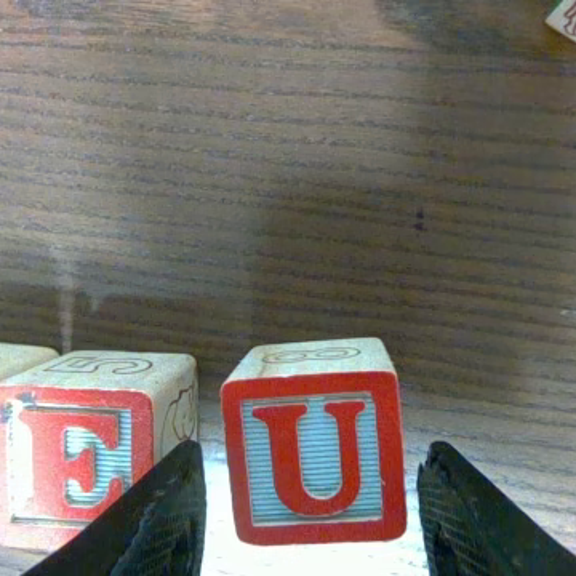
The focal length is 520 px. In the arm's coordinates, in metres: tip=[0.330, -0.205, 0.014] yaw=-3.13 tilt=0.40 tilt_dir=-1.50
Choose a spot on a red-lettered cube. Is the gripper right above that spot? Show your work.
Red-lettered cube: pixel (309, 391)
Spot straight below the gripper: (302, 472)
Error right in the picture ≈ 0.001 m
Error up in the picture ≈ 0.018 m
Picture right, in the arm's axes = (cos(yaw), sin(yaw)) = (cos(-3.13), sin(-3.13)) = (-1.000, -0.012)
Picture up, in the arm's axes = (-sin(yaw), cos(yaw)) = (0.012, -1.000)
Move = error right × picture right + error up × picture up = 0.001 × (-1.000, -0.012) + 0.018 × (0.012, -1.000) = (-0.001, -0.018) m
New position = tip + move = (0.330, -0.205) + (-0.001, -0.018) = (0.329, -0.223) m
Length of the move = √((-0.001)² + (-0.018)²) = 0.018 m
Lined up (within 0.02 m)? 0.018 < 0.02, so yes
